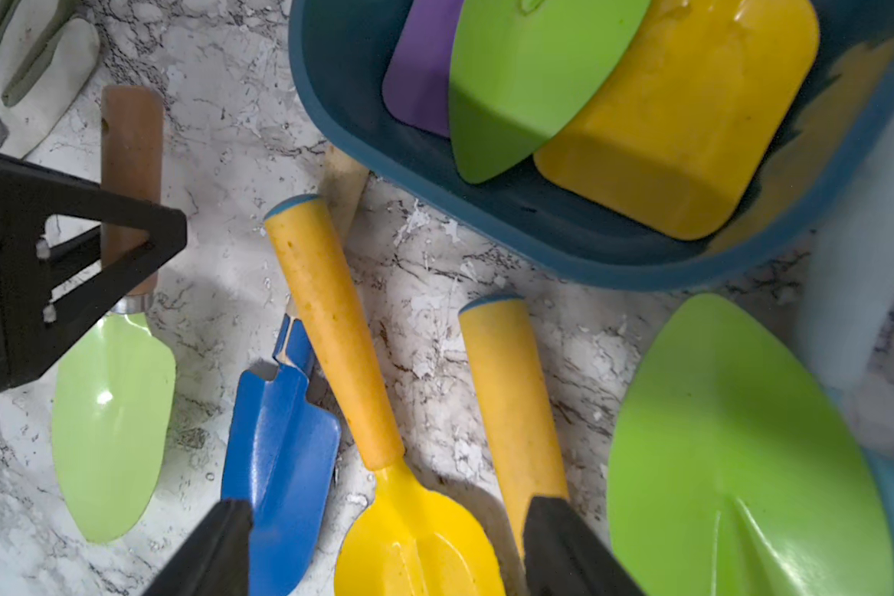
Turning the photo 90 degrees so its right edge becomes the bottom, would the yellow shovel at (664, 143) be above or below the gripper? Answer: Below.
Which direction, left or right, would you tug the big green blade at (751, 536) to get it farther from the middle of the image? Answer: Right.
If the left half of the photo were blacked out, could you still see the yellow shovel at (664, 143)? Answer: Yes.
